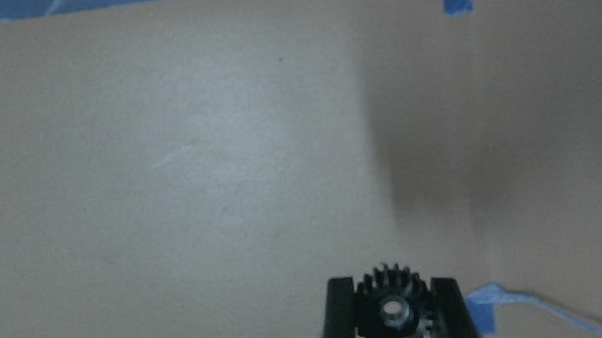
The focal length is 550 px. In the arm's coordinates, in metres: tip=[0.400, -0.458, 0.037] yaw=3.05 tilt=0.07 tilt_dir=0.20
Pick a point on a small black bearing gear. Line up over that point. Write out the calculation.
Small black bearing gear: pixel (392, 315)
Going straight down, the gripper lands at: (390, 253)
Gap right in the image ≈ 0.000 m
Gap up in the image ≈ 0.006 m (measured parallel to the ground, though from here the point appears below the landing spot)
Image right, in the arm's axes = (cos(yaw), sin(yaw)) = (cos(3.05), sin(3.05)) = (-0.996, 0.091)
Image up, in the arm's axes = (-sin(yaw), cos(yaw)) = (-0.091, -0.996)
Move = gap right × image right + gap up × image up = 0.000 × (-0.996, 0.091) + 0.006 × (-0.091, -0.996) = (-0.001, -0.006) m
New position = tip + move = (0.400, -0.458) + (-0.001, -0.006) = (0.399, -0.464) m
Distance to move = √((-0.001)² + (-0.006)²) = 0.006 m
Lined up before moving (within 0.02 m)? 0.006 < 0.02, so yes
